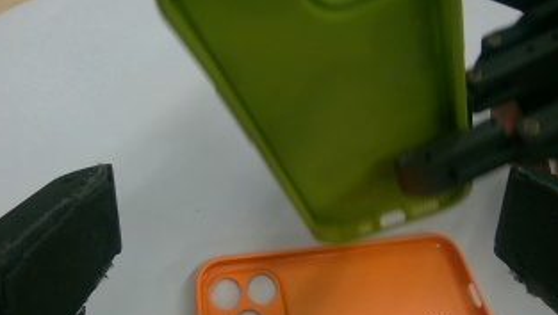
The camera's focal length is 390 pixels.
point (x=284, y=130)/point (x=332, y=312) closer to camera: point (x=284, y=130)
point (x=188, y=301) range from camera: 7.9 inches
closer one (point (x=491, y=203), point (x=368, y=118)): point (x=368, y=118)
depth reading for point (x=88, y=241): 2.8 inches
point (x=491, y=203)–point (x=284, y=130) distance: 7.6 inches
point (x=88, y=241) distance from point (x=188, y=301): 5.6 inches
